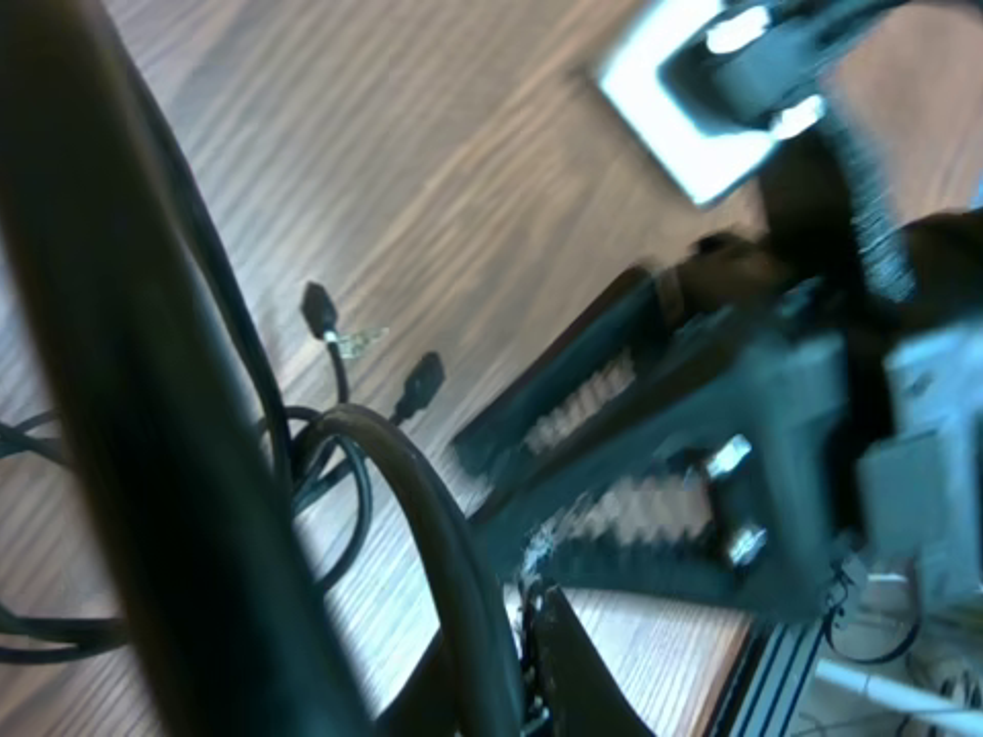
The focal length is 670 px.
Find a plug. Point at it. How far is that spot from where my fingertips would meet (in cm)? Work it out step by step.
Where the fingertips would meet: at (515, 605), depth ≈ 9.5 cm
Plug: at (318, 306), depth ≈ 32.1 cm
Forward = object depth - fingertip depth = 32.1 - 9.5 = 22.6 cm
Right of the fingertips ≈ -9.7 cm
Down from the fingertips ≈ -6.5 cm
Distance = sqrt(forward^2 + right^2 + down^2) = sqrt(22.6^2 + (-9.7)^2 + (-6.5)^2) = 25.4 cm
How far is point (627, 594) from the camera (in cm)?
14.7
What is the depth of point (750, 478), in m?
0.133
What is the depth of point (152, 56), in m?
0.286
